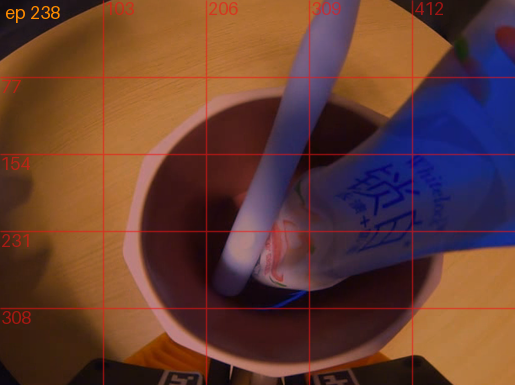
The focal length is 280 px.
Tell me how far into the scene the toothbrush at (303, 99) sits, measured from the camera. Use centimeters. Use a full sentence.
The toothbrush at (303, 99) lies at roughly 6.7 centimeters from the camera.
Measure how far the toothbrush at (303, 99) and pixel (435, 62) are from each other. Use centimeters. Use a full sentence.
The estimated distance from pixel (435, 62) to the toothbrush at (303, 99) is 31.3 centimeters.
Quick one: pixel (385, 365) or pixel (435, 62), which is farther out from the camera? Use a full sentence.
When pixel (435, 62) and pixel (385, 365) are compared by camera distance, the farther is pixel (435, 62).
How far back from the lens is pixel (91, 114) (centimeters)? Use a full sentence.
Relative to the camera, pixel (91, 114) sits at a depth of 22.9 centimeters.
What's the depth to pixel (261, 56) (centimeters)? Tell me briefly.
The camera sees pixel (261, 56) at a depth of 24.5 centimeters.
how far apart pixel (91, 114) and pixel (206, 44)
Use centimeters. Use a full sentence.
The segment joining pixel (91, 114) and pixel (206, 44) has a length of 15.0 centimeters.
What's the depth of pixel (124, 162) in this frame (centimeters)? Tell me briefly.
Pixel (124, 162) has a depth from the camera of 21.0 centimeters.
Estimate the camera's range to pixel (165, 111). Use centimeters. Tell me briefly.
Pixel (165, 111) has a depth from the camera of 22.6 centimeters.
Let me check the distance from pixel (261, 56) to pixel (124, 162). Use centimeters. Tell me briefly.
The distance of pixel (261, 56) from pixel (124, 162) is about 17.8 centimeters.
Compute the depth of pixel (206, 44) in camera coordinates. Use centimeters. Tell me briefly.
Pixel (206, 44) has a depth from the camera of 25.5 centimeters.
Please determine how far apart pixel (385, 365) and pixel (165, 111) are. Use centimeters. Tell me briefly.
From pixel (385, 365) to pixel (165, 111) it is 25.2 centimeters.
